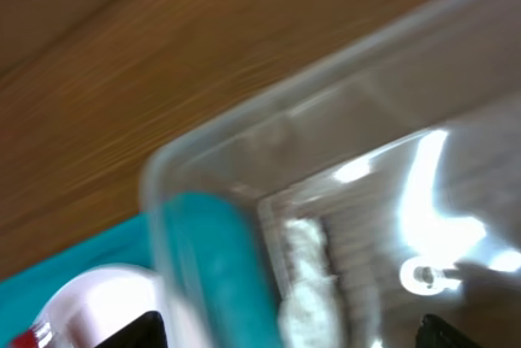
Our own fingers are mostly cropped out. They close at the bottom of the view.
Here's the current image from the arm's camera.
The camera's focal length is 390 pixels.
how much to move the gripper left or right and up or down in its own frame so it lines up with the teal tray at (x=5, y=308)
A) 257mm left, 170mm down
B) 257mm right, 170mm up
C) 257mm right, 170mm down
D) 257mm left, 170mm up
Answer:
A
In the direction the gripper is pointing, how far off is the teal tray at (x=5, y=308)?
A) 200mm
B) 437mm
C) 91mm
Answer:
A
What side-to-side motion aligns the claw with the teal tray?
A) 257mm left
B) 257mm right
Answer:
A
